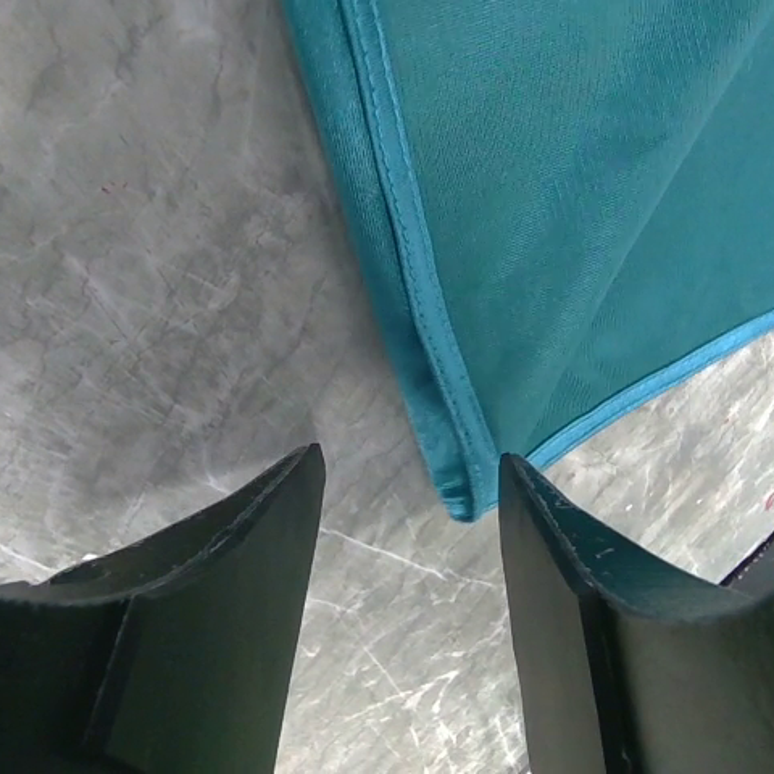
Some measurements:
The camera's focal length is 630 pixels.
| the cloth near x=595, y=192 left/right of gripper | Right. |
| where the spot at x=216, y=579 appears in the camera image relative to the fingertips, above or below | Below. |
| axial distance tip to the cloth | 57 mm. |
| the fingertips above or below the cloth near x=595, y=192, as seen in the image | Below. |
